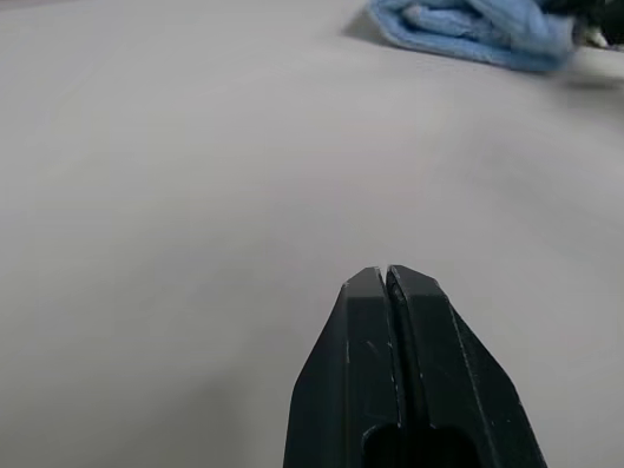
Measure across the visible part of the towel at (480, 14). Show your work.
Real size ≈ 12.7 cm
Edge pixels: (371, 16), (550, 14)
Apparent size = sqrt((550 - 371)^2 + (16 - 14)^2) = 179 px
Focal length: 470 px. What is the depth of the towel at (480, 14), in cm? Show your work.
Distance = focal length * real size / apparent size = 470 * 12.7 / 179 = 33.3 cm
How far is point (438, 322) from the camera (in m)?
0.072
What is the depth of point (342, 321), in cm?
7.3
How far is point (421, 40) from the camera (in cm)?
34.5
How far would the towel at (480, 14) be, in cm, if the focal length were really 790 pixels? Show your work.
Distance = focal length * real size / apparent size = 790 * 12.7 / 179 = 56.1 cm
